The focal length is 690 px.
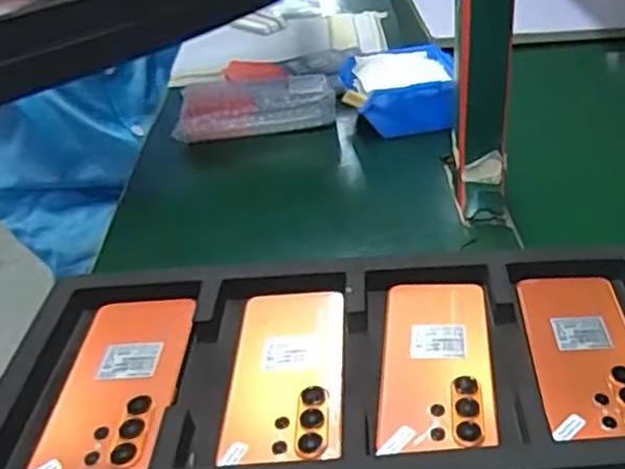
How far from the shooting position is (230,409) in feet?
1.541

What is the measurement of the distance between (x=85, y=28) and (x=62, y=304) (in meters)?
0.242

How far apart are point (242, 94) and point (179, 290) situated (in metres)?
0.351

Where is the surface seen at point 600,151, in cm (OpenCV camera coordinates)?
(61.7, -17.7, 139.1)

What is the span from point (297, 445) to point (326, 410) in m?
0.032

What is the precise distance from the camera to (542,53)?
1.051 m

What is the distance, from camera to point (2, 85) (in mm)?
629

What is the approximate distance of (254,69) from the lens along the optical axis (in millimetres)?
966

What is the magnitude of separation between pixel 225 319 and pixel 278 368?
7.8 centimetres

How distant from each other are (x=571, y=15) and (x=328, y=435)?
1106 mm

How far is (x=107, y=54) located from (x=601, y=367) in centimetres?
49.8

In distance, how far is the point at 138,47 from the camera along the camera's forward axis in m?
0.661

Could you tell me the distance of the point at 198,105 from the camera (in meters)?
0.841

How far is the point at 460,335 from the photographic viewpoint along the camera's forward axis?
498mm

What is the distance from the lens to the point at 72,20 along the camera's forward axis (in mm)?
637

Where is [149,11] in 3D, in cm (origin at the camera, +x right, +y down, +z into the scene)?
(-13.7, -19.5, 64.9)

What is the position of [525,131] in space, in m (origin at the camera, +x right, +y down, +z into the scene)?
(0.470, -0.223, 1.453)

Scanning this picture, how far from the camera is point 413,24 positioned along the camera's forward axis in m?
1.155
